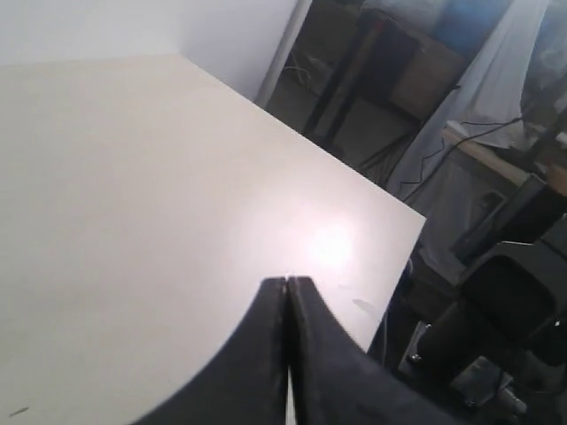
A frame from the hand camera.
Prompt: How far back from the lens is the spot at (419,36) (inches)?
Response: 127.8

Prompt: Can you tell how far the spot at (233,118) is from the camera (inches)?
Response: 36.0

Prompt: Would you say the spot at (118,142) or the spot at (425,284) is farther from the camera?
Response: spot at (425,284)

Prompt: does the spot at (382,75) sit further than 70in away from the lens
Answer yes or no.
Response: Yes.

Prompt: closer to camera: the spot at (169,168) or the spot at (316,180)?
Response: spot at (169,168)

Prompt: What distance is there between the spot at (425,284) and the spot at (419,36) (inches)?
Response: 78.6

